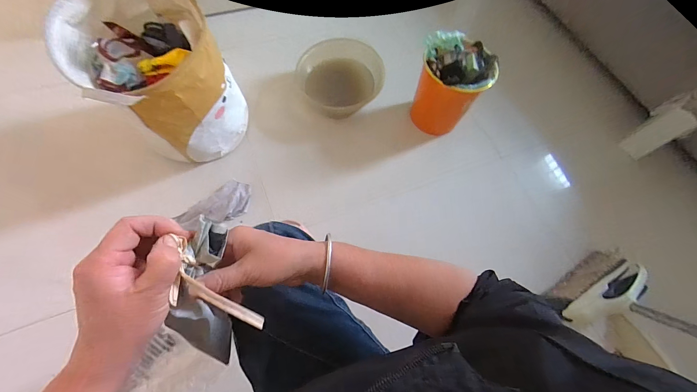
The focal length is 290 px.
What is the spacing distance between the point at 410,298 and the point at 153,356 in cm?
69.8

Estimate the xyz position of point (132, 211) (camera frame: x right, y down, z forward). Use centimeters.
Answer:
(-64.7, 4.7, 88.4)

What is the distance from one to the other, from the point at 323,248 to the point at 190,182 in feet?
2.590

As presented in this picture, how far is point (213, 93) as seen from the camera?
0.743 meters

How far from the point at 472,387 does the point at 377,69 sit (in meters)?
1.042

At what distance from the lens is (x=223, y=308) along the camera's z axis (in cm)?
25.9

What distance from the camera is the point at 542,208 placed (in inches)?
38.28

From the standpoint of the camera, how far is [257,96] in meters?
1.027

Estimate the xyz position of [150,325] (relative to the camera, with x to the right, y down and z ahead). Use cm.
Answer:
(-15.5, 10.1, 23.0)

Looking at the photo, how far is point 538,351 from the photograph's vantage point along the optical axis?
6.39 inches

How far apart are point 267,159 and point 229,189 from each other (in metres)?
0.152

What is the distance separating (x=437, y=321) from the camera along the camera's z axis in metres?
0.302

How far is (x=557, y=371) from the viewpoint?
0.151 m

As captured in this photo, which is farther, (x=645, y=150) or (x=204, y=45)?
(x=645, y=150)

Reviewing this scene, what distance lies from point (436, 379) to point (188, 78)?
713 millimetres

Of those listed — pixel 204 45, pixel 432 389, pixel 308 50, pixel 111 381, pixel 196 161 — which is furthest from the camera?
pixel 308 50

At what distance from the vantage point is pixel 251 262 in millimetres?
279

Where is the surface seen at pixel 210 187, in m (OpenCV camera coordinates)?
(-0.440, -0.027, 0.940)

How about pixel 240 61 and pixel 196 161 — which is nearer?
pixel 196 161

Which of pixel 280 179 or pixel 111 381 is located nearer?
pixel 111 381

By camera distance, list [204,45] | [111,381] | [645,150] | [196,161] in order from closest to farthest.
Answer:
[111,381], [204,45], [196,161], [645,150]

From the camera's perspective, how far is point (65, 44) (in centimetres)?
66.0

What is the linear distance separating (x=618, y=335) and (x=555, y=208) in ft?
1.202
